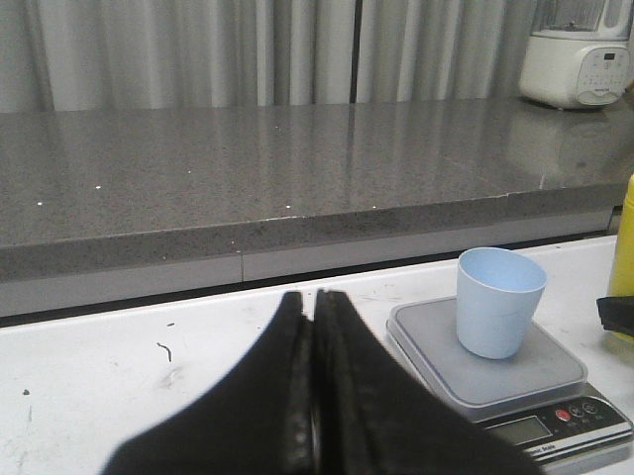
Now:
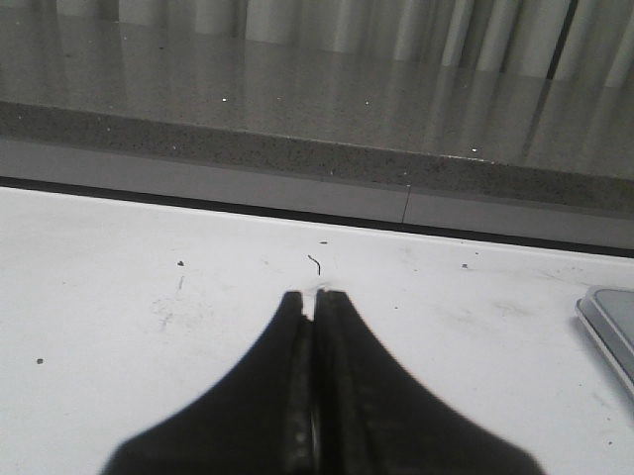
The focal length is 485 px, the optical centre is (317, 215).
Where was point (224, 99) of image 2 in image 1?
[39, 203]
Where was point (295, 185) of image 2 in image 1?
[132, 276]
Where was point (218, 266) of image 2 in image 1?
[66, 384]
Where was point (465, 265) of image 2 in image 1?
hidden
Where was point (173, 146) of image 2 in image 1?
out of view
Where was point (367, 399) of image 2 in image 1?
on the gripper
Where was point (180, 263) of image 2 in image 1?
[26, 392]
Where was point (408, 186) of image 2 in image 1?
[238, 251]
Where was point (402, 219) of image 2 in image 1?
[242, 278]
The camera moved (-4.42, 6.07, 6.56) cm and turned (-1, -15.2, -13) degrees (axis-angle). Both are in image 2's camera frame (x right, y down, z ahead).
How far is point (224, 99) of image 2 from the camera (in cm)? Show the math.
In image 1: (39, 203)
Lens distortion: small
With the camera's turn undone = (39, 203) rotated by (1, 15.2, 13) degrees = (199, 154)
Parallax in y = 154 - 99 = 55 px
Pixels from centre = 154 - 215 = -61 px
Depth = (focal length × move down - pixels from centre × move ahead) / parallax = (485 × 6.07 - (-61) × 6.56) / 55 = (2943.95 - (-400.16)) / 55 = 3344.11 / 55 = 60.8 cm
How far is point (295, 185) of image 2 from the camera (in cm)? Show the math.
In image 1: (132, 276)
Lens distortion: small
With the camera's turn undone = (132, 276) rotated by (1, 15.2, 13) degrees = (261, 237)
Parallax in y = 237 - 185 = 52 px
Pixels from centre = 237 - 215 = 22 px
Depth = (focal length × move down - pixels from centre × move ahead) / parallax = (485 × 6.07 - 22 × 6.56) / 52 = (2943.95 - 144.32) / 52 = 2799.63 / 52 = 53.8 cm
